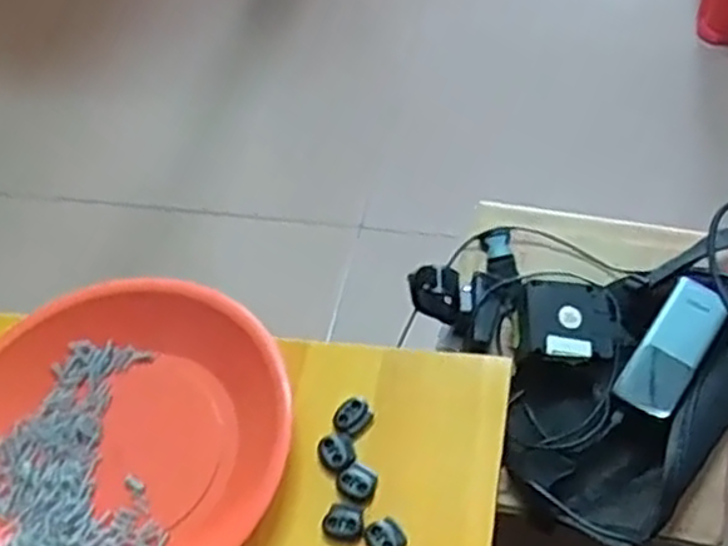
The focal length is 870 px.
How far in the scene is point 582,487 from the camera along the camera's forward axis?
724mm

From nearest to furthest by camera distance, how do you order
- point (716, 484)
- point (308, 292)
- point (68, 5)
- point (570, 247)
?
point (716, 484) → point (570, 247) → point (308, 292) → point (68, 5)

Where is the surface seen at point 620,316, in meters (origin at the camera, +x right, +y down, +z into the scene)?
(0.242, 0.041, 0.800)

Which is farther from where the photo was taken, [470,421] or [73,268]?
[73,268]

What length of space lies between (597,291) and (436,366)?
338 mm

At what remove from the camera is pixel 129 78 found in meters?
2.099

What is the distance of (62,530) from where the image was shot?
0.478 m

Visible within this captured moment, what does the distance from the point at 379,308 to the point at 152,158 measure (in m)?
1.098

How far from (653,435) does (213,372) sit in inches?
15.15

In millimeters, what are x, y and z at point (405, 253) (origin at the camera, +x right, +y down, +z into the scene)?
(60, -27, 1234)

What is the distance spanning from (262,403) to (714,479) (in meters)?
0.434

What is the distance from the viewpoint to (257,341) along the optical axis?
502 millimetres

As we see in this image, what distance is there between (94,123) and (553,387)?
1.663 meters

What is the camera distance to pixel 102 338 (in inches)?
21.09

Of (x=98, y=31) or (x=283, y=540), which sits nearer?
(x=283, y=540)

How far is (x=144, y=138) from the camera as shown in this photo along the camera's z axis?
7.164ft

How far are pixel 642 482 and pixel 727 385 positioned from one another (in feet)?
0.362

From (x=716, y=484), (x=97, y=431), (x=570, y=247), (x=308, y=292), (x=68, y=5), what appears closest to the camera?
(x=97, y=431)

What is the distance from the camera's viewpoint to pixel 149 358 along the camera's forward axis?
0.534m

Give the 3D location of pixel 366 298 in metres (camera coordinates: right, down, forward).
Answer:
(0.005, 0.039, 1.297)

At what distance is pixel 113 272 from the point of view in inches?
53.65

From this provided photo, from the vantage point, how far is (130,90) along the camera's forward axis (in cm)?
211.9

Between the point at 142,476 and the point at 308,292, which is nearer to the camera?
the point at 142,476
